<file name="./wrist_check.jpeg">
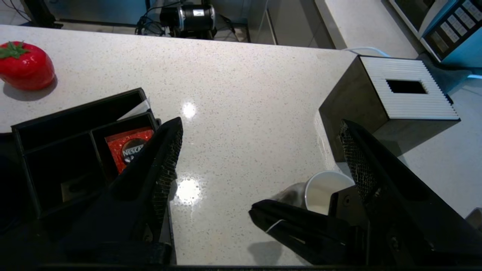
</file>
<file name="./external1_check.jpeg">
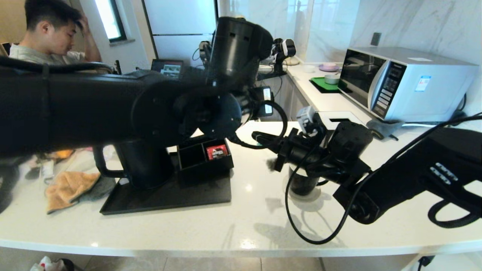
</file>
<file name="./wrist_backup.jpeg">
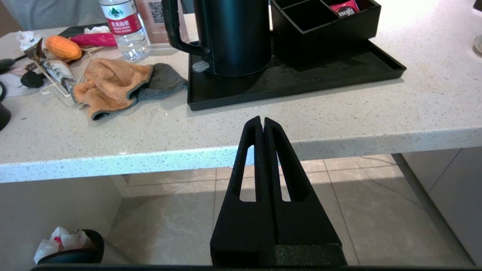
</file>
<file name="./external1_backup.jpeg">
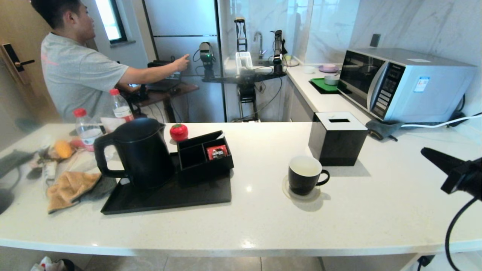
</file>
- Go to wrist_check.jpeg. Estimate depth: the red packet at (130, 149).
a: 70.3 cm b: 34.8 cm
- b
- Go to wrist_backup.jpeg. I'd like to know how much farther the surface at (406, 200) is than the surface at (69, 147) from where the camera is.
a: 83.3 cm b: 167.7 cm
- a
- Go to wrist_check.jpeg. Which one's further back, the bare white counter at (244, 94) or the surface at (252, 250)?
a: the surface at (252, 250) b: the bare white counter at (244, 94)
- b
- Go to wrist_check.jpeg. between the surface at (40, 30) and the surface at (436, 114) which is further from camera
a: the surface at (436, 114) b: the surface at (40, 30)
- b
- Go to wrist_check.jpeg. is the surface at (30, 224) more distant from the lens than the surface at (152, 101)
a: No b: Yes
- a
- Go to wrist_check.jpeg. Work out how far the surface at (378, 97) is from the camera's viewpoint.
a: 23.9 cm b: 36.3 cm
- b
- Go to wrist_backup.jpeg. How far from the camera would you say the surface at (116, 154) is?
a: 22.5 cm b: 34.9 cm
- b
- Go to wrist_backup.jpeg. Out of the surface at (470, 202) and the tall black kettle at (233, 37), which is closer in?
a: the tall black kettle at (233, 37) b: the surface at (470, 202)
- a
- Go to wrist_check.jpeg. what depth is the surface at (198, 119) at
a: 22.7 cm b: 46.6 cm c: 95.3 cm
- b
